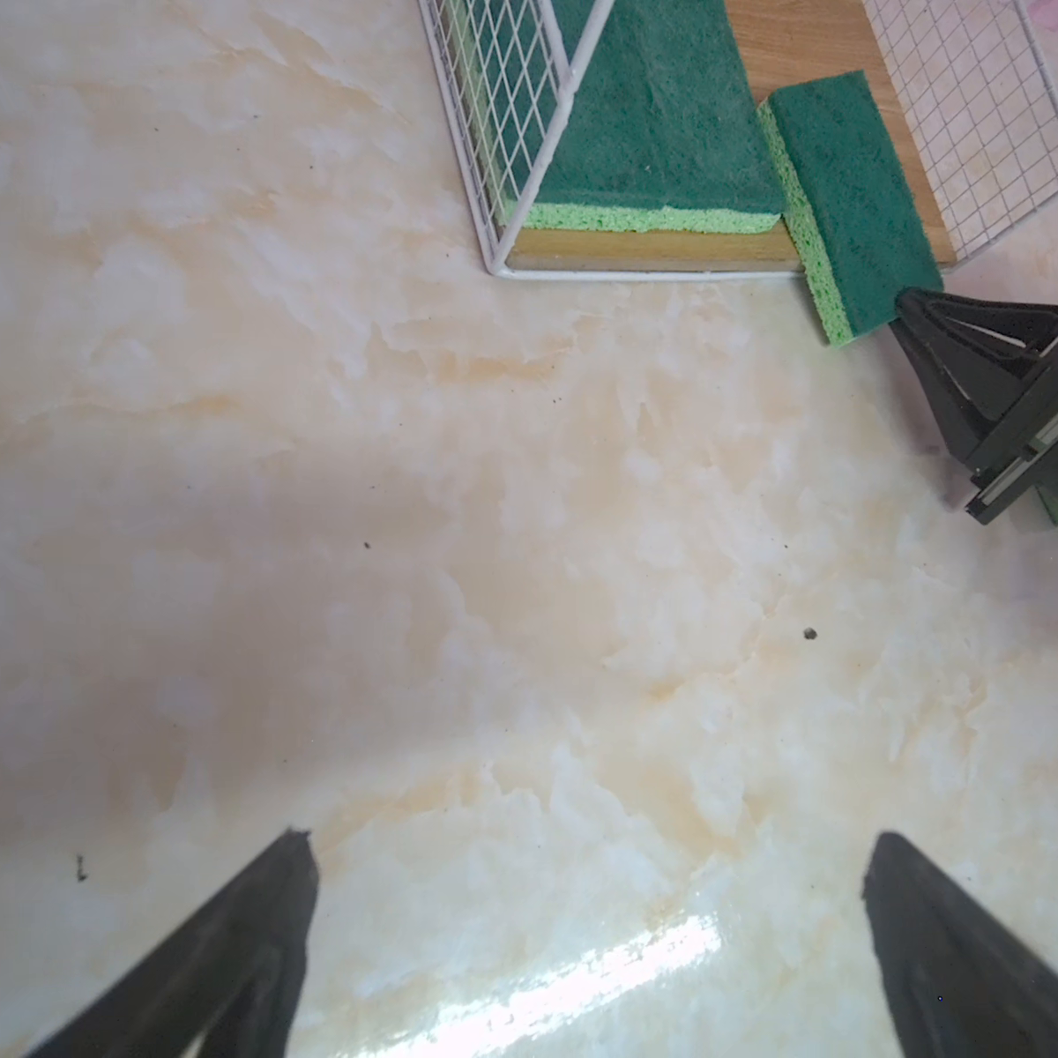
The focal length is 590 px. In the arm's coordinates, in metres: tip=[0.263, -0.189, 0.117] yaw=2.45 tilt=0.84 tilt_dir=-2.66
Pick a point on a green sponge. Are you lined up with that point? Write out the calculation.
Green sponge: pixel (857, 229)
Where the gripper would land if lowered straight down: (440, 796)
Gap right in the picture ≈ 0.185 m
Gap up in the picture ≈ 0.243 m
Picture right, in the arm's axes = (cos(yaw), sin(yaw)) = (cos(2.45), sin(2.45)) = (-0.770, 0.638)
Picture up, in the arm's axes = (-sin(yaw), cos(yaw)) = (-0.638, -0.770)
Move = gap right × picture right + gap up × picture up = 0.185 × (-0.770, 0.638) + 0.243 × (-0.638, -0.770) = (-0.297, -0.069) m
Target = tip + move = (0.263, -0.189) + (-0.297, -0.069) = (-0.034, -0.258) m
Length of the move = √((-0.297)² + (-0.069)²) = 0.305 m
Lined up (within 0.02 m)? 0.305 ≥ 0.02, so no
